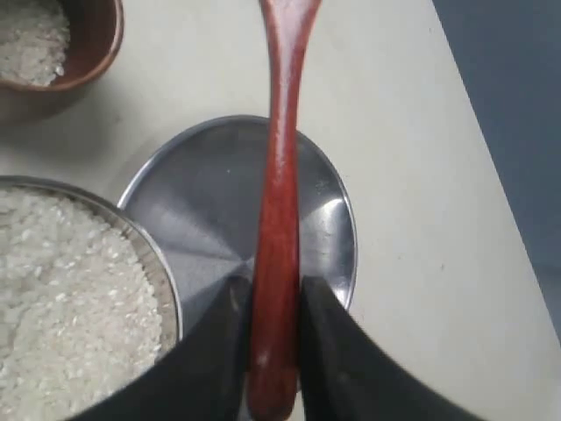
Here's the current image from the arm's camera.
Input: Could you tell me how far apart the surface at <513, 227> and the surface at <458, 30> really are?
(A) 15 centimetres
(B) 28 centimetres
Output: (B)
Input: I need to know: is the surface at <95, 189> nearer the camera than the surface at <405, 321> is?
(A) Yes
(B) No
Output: (A)
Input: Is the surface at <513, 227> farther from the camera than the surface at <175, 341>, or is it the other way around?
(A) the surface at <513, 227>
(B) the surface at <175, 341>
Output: (A)
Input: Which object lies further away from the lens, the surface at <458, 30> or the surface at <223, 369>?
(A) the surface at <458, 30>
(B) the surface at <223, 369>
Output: (A)
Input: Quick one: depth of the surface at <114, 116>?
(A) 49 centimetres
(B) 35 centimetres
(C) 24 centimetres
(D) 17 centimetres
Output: (C)
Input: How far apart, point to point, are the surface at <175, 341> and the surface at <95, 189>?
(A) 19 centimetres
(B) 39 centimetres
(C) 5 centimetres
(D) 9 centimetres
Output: (D)
